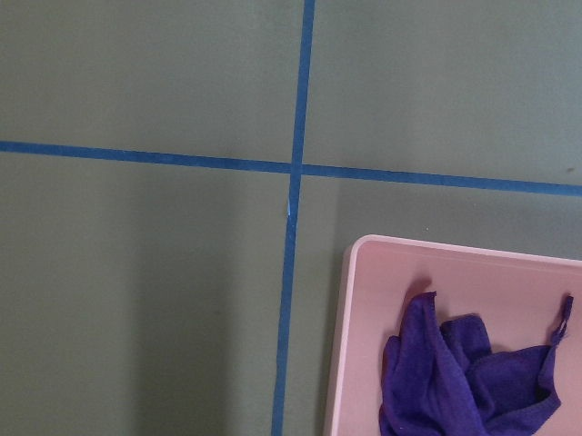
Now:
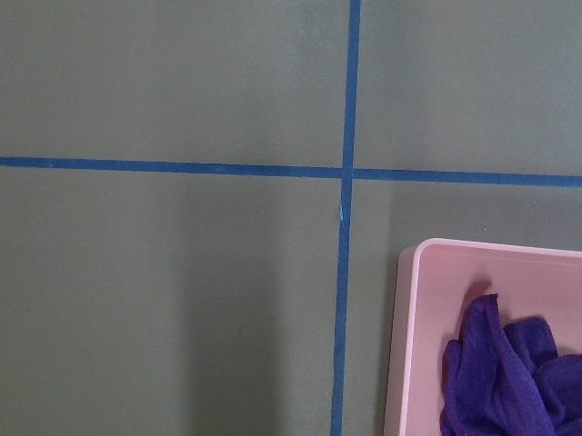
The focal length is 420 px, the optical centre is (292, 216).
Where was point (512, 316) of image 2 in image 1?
[450, 314]
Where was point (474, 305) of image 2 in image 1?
[413, 302]
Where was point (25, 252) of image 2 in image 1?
out of view
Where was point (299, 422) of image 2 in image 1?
[240, 417]
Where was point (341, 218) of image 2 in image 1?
[288, 213]
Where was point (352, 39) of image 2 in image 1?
[306, 35]
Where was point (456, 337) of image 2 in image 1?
[396, 333]
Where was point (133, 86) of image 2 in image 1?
[79, 70]
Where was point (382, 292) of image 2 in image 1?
[326, 288]
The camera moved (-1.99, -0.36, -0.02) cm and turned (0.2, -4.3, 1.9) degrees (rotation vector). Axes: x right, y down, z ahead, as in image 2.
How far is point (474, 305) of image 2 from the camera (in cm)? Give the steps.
Match in image 1: (413, 302)
Lens distortion: small
Without the rotation = (413, 302) rotated by (-0.2, 4.3, -1.9) degrees = (451, 301)
Parallax in x = 451 - 474 = -23 px
Pixels from centre = 451 - 292 = 159 px
Depth = (focal length * move right - pixels from centre * move ahead) / parallax = (420 * (-1.99) - 159 * (-0.02)) / (-23) = (-835.8 - (-3.18)) / (-23) = -832.62 / (-23) = 36.2 cm
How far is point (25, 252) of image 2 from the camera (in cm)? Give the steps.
Match in image 1: out of view, so can't triangulate
Estimated depth ≈ 41.5 cm
